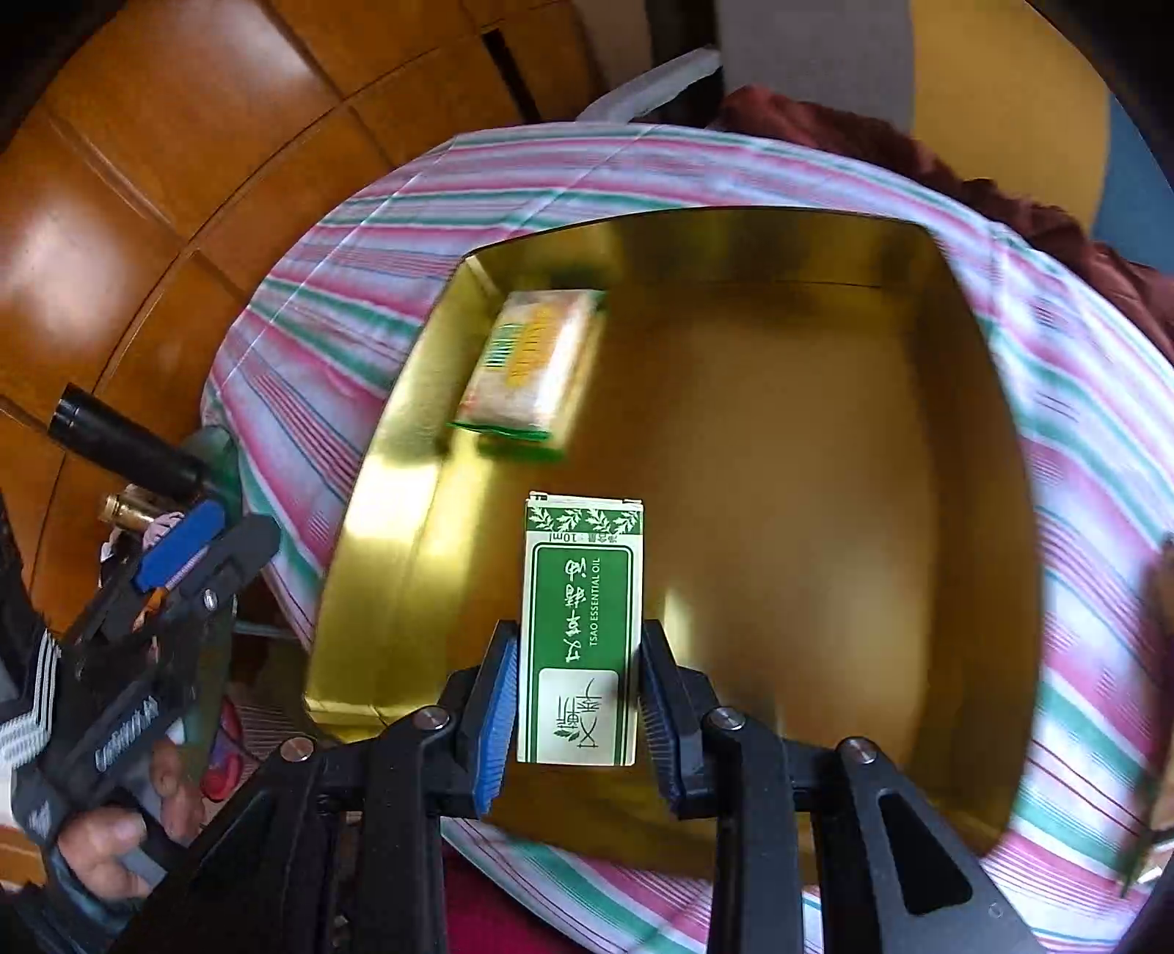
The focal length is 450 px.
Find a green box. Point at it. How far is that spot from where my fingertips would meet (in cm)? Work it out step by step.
Where the fingertips would meet: pixel (581, 632), depth ~ 12.9 cm
Green box: pixel (579, 630), depth ~ 10.5 cm
Forward = object depth - fingertip depth = 10.5 - 12.9 = -2.4 cm
Right of the fingertips ~ -0.1 cm
Down from the fingertips ~ -0.7 cm
Straight-line distance = sqrt(forward**2 + right**2 + down**2) = sqrt((-2.4)**2 + (-0.1)**2 + (-0.7)**2) = 2.5 cm
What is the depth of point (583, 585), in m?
0.108
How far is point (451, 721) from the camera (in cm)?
7.5
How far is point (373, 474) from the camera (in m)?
0.164
